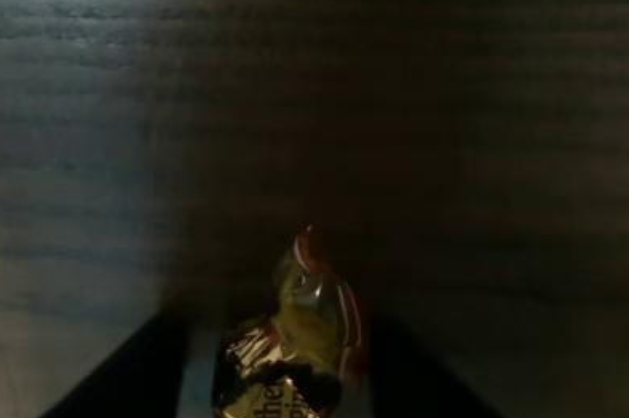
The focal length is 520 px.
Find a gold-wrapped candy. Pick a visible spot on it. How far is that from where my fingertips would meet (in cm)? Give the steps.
Where the fingertips would meet: pixel (283, 317), depth ≈ 9.9 cm
Gold-wrapped candy: pixel (289, 353), depth ≈ 7.6 cm
Ahead = object depth − fingertip depth = 7.6 − 9.9 = -2.3 cm
Right of the fingertips ≈ 0.1 cm
Down from the fingertips ≈ -0.2 cm
Total distance = √(ahead² + right² + down²) = √((-2.3)² + 0.1² + (-0.2)²) = 2.3 cm
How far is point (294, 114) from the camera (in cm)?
8.0
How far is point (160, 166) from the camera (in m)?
0.083
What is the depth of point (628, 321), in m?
0.093
